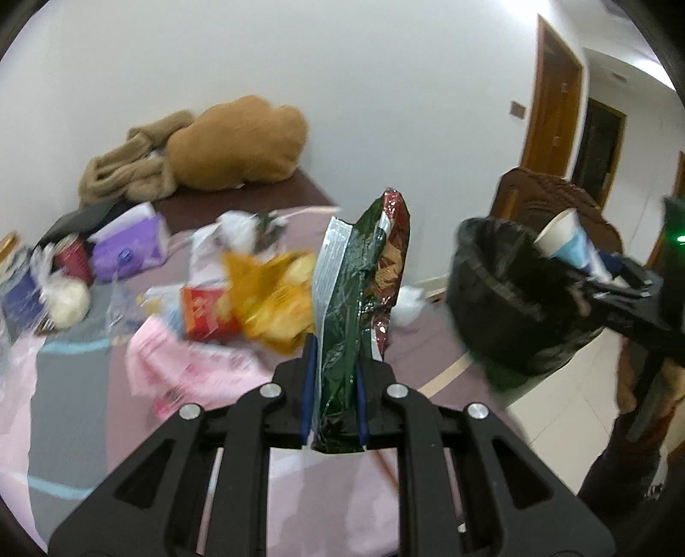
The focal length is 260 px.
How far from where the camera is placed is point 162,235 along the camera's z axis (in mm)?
382

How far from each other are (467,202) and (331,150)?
2.826ft

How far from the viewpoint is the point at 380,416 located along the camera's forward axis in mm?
69

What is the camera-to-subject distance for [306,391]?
80 millimetres

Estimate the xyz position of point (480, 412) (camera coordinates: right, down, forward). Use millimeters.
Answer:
(44, 40, 61)

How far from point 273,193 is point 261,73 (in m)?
0.427

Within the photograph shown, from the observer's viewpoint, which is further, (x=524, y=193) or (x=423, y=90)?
(x=423, y=90)

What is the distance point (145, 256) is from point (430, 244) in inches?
52.61

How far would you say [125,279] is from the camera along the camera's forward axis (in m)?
0.336

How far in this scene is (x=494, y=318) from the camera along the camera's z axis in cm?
22.3

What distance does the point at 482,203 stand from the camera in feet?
4.377

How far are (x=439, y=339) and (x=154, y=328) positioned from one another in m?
0.296

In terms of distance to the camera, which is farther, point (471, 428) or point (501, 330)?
point (501, 330)

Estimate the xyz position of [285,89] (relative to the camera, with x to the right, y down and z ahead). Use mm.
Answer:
(-149, -593, 676)

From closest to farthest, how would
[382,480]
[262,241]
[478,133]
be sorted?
[382,480]
[262,241]
[478,133]

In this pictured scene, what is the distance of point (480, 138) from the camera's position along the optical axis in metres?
1.046

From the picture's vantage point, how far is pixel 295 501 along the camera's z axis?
0.151m

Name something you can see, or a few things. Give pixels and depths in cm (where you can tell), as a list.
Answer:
- red box (207, 312): 23.8 cm
- bin (505, 300): 20.5 cm
- tabletop (64, 385)
- yellow packet (274, 295): 25.7 cm
- green snack bag (346, 308): 10.3 cm
- purple pack (128, 248): 32.3 cm
